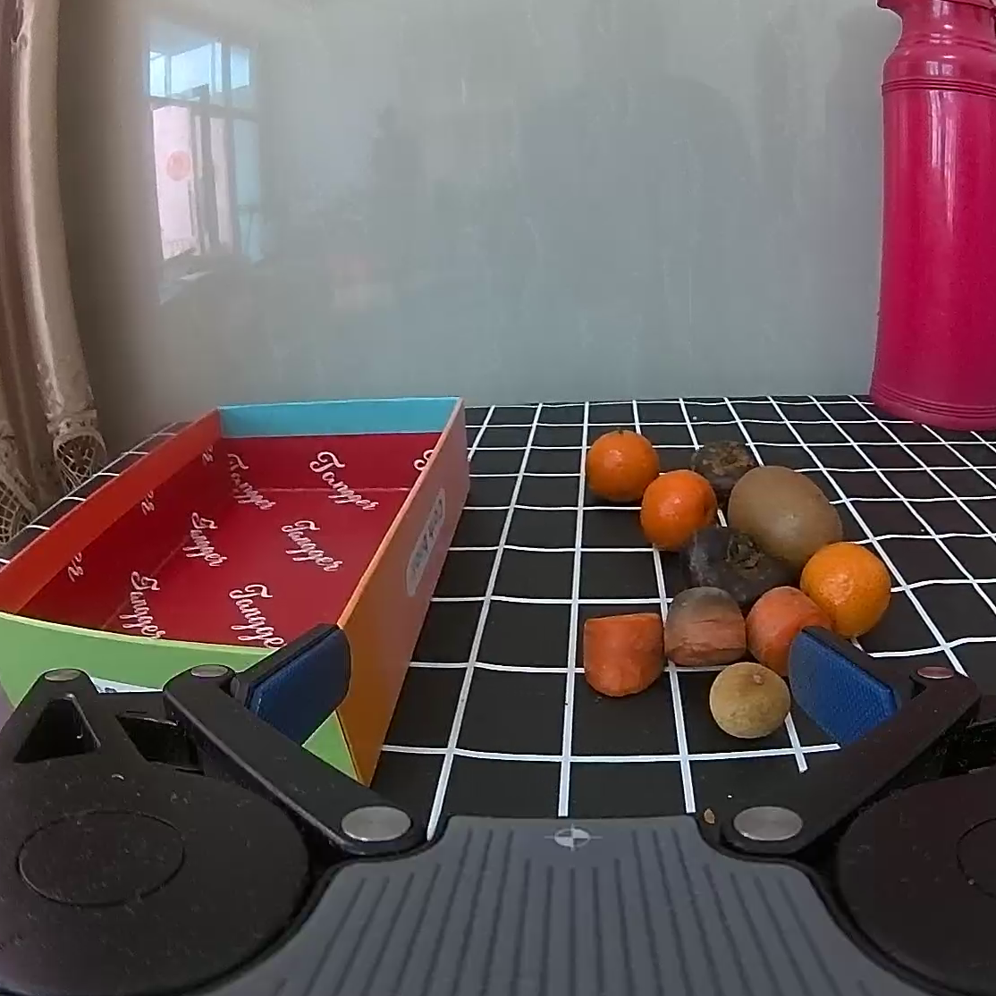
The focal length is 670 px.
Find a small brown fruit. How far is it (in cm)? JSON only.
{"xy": [704, 629], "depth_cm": 23.3}
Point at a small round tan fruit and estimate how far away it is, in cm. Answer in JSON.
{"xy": [749, 703], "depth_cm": 20.6}
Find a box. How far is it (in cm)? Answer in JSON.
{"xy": [262, 525], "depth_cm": 36.3}
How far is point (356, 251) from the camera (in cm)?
55.4
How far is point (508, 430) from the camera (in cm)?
51.0
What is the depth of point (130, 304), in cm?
56.6
